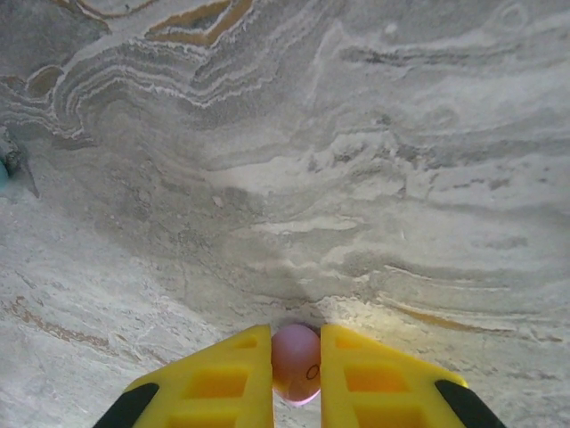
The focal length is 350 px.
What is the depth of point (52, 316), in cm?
15.5
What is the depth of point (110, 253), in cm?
11.5
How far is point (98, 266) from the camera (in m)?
0.122
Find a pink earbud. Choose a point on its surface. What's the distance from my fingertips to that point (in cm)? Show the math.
Where the fingertips would meet: pixel (294, 346), depth ≈ 9.3 cm
Pink earbud: pixel (295, 366), depth ≈ 8.5 cm
Ahead = object depth - fingertip depth = 8.5 - 9.3 = -0.8 cm
Right of the fingertips ≈ 0.0 cm
Down from the fingertips ≈ 0.2 cm
Distance = √(ahead² + right² + down²) = √((-0.8)² + 0.0² + 0.2²) = 0.8 cm
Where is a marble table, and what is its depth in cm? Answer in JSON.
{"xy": [356, 178], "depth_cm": 7.1}
